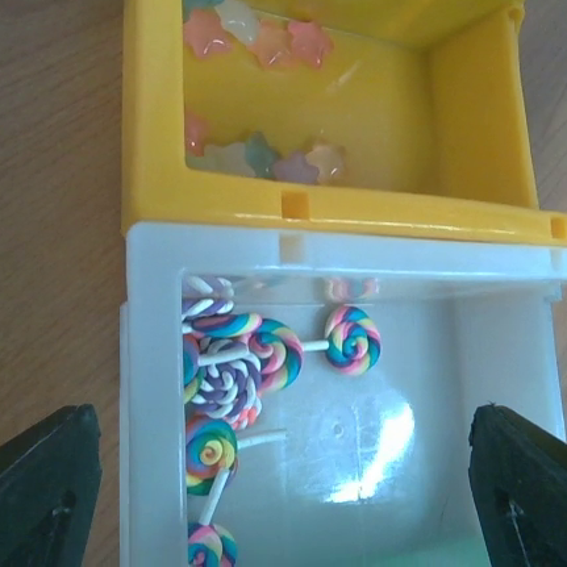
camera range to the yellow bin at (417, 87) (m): 0.24
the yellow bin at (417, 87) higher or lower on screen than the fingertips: higher
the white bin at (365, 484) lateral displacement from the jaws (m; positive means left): -0.03
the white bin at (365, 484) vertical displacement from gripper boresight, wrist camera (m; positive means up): -0.09
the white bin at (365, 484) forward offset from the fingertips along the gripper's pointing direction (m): 0.07
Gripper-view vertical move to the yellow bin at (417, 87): up
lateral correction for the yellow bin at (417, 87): right
